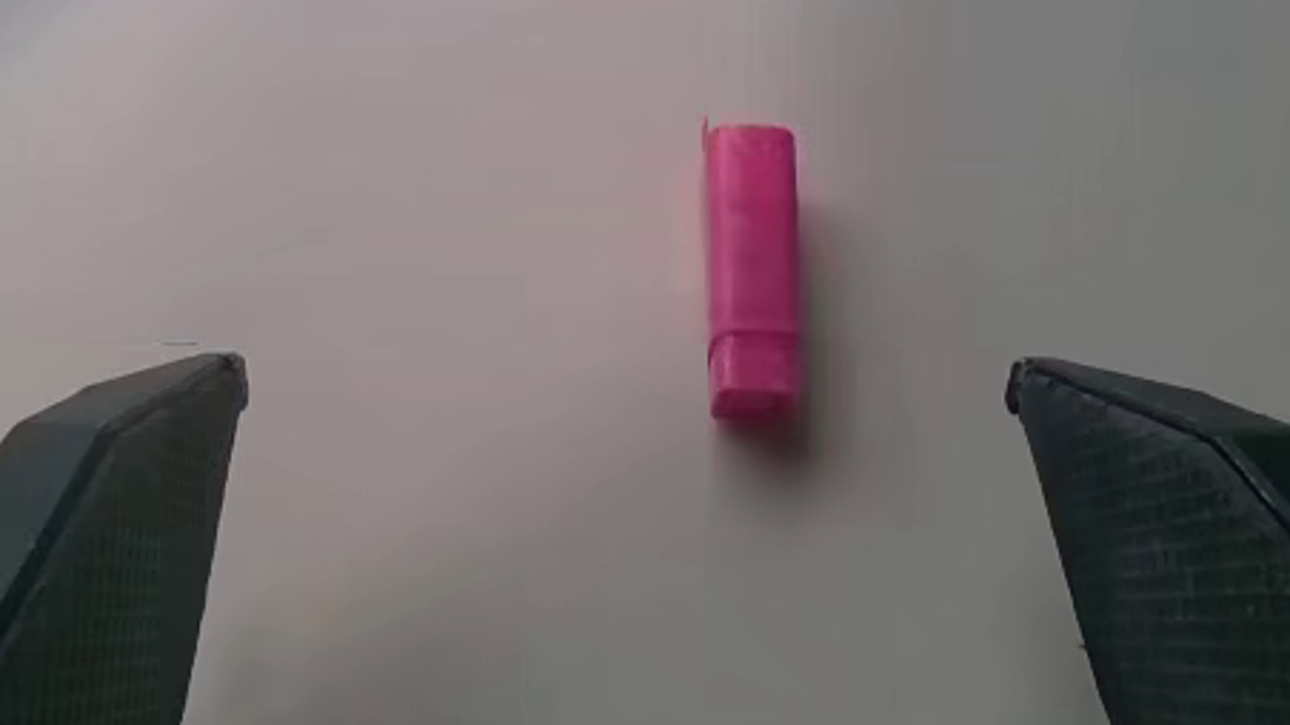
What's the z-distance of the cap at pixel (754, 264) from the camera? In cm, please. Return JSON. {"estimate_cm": 12.0}
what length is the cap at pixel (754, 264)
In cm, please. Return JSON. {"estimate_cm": 3.5}
